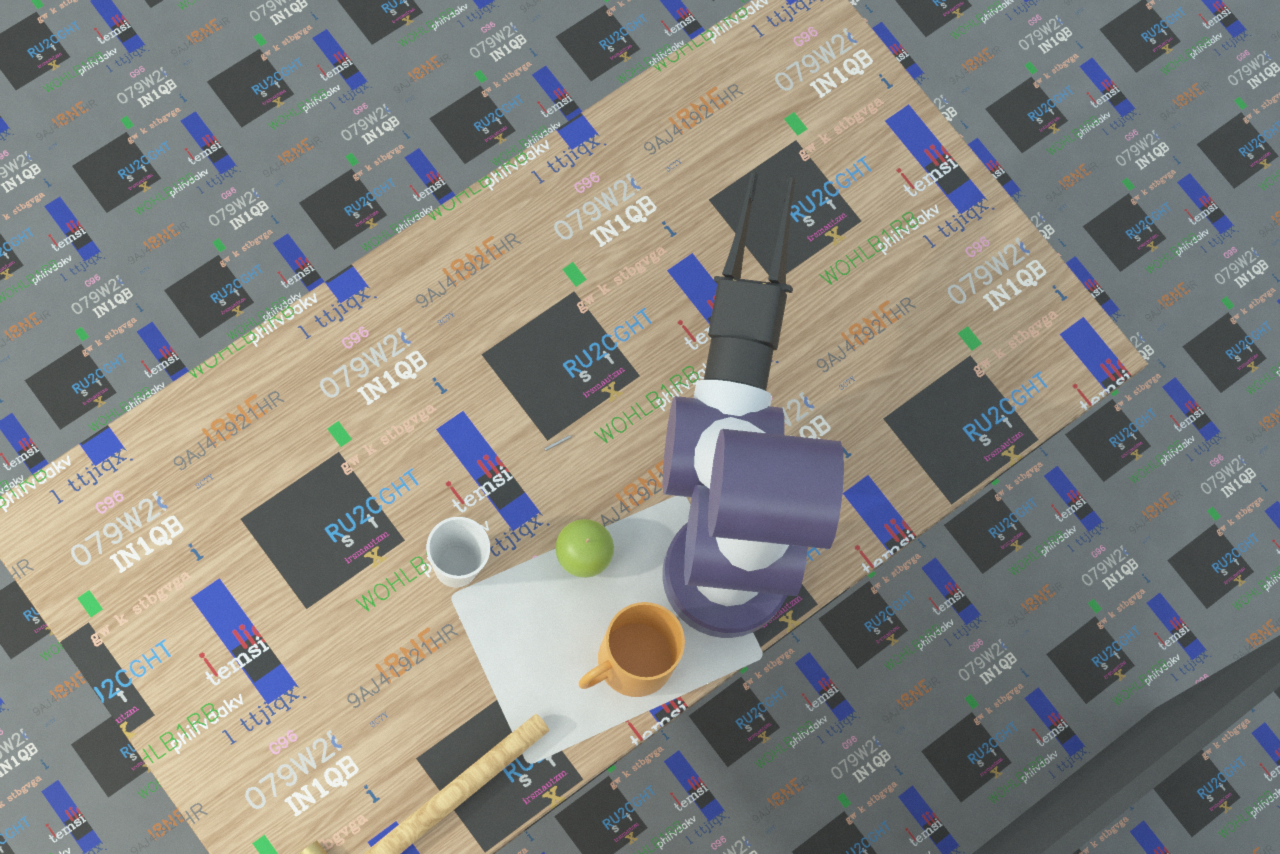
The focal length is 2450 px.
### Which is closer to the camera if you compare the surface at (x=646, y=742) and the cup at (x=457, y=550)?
cup at (x=457, y=550)

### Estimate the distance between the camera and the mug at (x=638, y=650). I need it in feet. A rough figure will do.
9

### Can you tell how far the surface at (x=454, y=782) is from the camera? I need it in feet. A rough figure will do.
9

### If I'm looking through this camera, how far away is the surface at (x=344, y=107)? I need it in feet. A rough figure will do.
12

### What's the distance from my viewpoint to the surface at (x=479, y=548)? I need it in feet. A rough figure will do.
9

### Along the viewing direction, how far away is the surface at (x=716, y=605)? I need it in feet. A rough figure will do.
9

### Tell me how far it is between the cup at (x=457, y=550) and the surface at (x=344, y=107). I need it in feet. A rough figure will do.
4

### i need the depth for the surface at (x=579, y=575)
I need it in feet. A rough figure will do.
9

